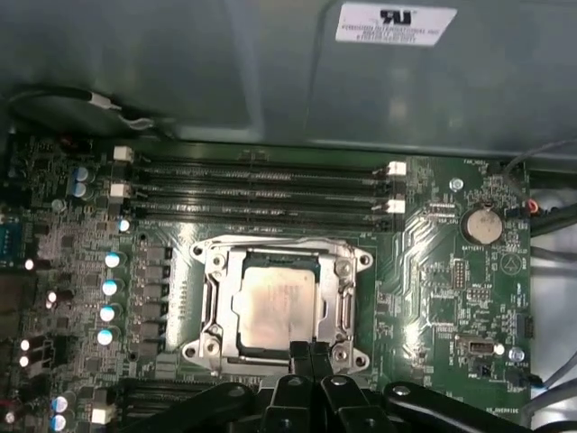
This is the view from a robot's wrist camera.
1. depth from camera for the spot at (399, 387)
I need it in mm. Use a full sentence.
Relative to the camera, the spot at (399, 387) sits at a depth of 108 millimetres.
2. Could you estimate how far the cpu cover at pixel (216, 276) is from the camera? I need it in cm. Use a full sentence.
The camera sees the cpu cover at pixel (216, 276) at a depth of 19.8 centimetres.
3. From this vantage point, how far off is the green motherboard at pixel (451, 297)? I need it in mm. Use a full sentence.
The range from the camera to the green motherboard at pixel (451, 297) is 201 millimetres.
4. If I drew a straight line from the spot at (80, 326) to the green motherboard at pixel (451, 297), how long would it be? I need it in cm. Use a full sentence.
The green motherboard at pixel (451, 297) lies at a distance from the spot at (80, 326) of about 20.8 centimetres.
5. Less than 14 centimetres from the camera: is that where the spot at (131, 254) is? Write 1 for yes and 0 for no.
0
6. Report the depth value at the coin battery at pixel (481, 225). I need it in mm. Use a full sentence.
In this image, the depth of the coin battery at pixel (481, 225) is roughly 199 millimetres.
